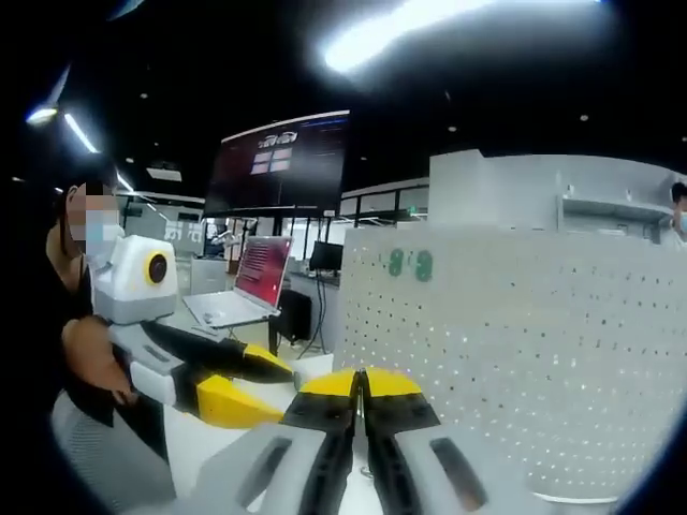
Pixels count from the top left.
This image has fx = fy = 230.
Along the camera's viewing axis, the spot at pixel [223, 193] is 2.4 feet out.
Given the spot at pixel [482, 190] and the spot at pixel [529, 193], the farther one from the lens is the spot at pixel [482, 190].
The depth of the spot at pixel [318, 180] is 2.0 feet.
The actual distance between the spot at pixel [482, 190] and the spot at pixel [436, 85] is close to 4.6 feet.
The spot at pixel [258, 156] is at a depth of 2.2 feet.
